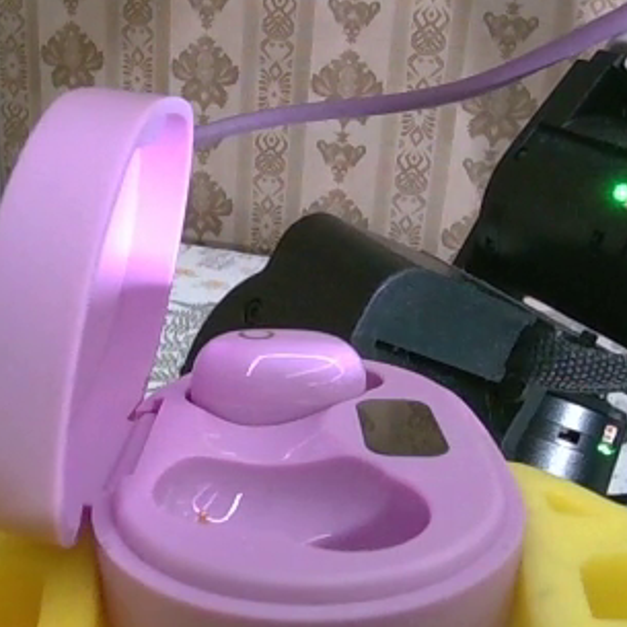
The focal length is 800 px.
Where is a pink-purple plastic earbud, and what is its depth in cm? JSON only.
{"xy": [253, 377], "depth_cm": 8.6}
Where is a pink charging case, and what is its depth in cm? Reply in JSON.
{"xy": [303, 512], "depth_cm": 7.4}
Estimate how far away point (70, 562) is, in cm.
6.8
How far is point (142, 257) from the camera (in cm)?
9.7
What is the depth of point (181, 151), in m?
0.09
